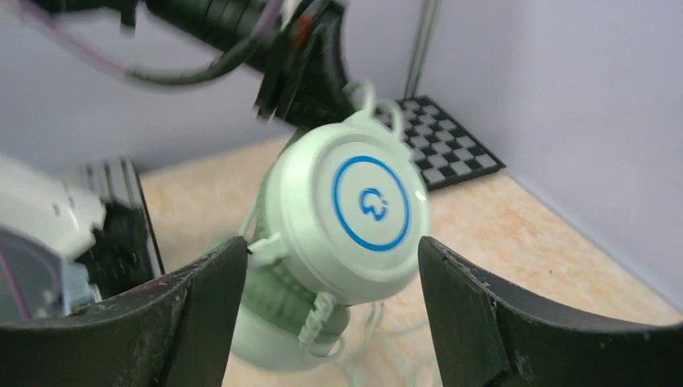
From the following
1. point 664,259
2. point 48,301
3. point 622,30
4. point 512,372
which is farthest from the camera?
point 664,259

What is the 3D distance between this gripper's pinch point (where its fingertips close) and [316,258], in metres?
0.01

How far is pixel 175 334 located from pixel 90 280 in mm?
441

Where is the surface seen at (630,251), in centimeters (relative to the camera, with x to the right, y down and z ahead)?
(52.8, 10.1, 63.0)

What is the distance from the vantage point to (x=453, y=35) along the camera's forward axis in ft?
2.69

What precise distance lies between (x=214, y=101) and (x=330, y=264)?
669 mm

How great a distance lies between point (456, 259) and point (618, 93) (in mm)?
653

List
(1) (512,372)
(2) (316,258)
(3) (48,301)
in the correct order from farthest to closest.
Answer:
(3) (48,301), (2) (316,258), (1) (512,372)

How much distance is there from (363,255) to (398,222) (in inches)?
1.21

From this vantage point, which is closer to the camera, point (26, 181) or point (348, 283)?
point (348, 283)

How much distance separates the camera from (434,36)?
872 millimetres

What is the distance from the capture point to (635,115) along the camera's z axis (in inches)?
22.14

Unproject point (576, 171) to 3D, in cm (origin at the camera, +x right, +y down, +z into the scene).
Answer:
(45.6, -4.8, 67.0)

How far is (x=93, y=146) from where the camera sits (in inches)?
26.02

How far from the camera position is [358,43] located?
811 mm

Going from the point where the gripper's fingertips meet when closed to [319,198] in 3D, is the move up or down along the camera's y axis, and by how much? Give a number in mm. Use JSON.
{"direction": "up", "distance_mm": 19}

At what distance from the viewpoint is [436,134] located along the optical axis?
2.740ft

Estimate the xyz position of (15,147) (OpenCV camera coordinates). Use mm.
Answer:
(-565, -84, 597)

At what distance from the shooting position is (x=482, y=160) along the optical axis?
777mm

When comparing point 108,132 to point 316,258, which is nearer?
point 316,258

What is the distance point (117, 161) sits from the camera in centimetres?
70.4

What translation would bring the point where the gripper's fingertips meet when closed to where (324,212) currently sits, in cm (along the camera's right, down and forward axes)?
(-0.4, -1.3, 1.0)

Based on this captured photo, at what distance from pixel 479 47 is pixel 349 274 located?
2.548ft

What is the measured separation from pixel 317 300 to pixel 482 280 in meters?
0.09

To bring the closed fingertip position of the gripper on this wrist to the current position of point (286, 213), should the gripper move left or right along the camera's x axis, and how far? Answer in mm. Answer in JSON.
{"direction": "left", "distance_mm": 21}

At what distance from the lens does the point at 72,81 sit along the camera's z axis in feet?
1.89

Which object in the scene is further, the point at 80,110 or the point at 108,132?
the point at 108,132
